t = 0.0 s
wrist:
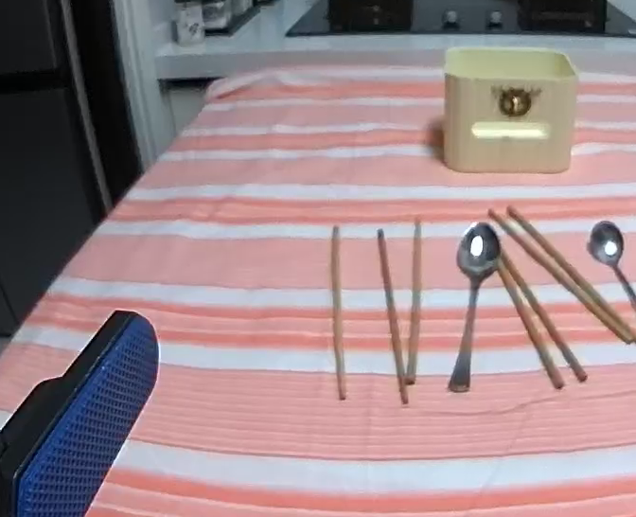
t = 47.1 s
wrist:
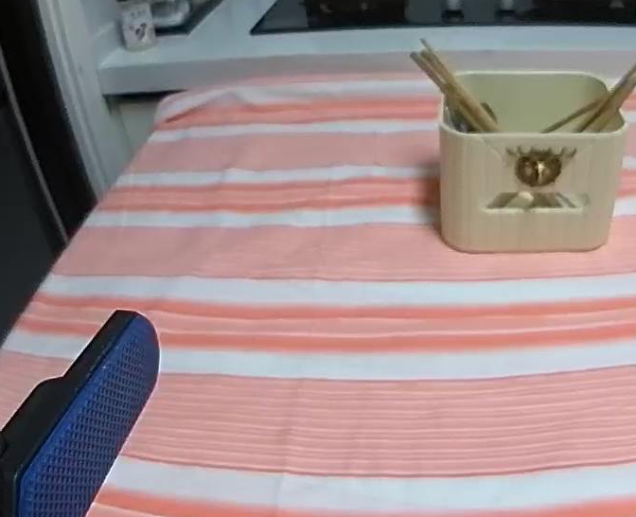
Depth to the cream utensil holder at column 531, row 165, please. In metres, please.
0.451 m

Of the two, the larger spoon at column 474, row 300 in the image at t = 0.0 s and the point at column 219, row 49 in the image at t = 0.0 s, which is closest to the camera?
The larger spoon at column 474, row 300 in the image at t = 0.0 s

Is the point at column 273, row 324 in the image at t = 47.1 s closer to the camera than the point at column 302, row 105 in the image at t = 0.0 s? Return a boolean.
True

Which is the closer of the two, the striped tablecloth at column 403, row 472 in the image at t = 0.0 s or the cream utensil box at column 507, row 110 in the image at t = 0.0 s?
The striped tablecloth

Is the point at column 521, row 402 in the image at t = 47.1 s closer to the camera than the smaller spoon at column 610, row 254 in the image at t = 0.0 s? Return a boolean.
True

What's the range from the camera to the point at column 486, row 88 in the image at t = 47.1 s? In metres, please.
0.542 m

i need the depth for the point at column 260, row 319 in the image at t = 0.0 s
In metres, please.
0.510 m

